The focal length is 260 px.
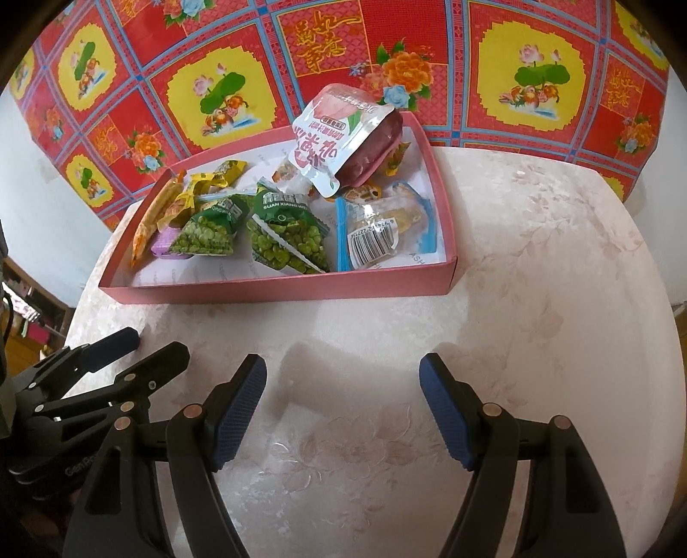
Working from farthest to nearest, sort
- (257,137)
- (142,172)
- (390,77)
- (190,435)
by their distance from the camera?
1. (142,172)
2. (257,137)
3. (390,77)
4. (190,435)

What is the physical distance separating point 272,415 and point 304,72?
253 mm

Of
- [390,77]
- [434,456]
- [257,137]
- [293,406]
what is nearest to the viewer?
[434,456]

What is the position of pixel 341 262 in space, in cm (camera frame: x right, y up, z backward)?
(-0.2, 1.4, -14.9)

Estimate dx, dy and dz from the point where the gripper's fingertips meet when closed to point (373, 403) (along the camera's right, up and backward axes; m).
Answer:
(0.013, -0.019, 0.012)

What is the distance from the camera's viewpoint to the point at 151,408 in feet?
0.429

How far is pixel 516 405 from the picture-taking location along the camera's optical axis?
0.100 metres

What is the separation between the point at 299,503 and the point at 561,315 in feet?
0.573

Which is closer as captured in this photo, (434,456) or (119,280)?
(434,456)

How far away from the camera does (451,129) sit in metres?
0.201

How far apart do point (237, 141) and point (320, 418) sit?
0.260 metres

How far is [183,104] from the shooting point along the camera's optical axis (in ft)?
0.596

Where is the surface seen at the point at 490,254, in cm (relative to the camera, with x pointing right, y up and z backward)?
(9.0, 2.1, -14.5)

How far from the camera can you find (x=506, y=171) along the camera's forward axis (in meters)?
0.180

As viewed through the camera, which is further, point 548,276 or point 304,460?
point 548,276

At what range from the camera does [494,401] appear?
0.343 feet

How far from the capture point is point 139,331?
0.544 ft

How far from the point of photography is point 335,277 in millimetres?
122

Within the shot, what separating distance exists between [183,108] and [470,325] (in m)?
0.314

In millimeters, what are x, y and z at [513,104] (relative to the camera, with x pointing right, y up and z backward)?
(154, 167, -158)

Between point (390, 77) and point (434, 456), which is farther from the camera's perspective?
point (390, 77)

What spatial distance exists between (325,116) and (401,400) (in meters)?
0.178

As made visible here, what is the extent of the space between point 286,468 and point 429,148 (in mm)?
210

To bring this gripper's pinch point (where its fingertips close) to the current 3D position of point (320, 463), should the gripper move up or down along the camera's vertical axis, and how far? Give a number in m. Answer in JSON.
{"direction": "down", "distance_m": 0.048}

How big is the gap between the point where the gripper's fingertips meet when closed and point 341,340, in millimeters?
12

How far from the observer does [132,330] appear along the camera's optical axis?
0.154 m

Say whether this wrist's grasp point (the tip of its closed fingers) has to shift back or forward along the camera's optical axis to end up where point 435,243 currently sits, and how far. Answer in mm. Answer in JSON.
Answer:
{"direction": "forward", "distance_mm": 19}
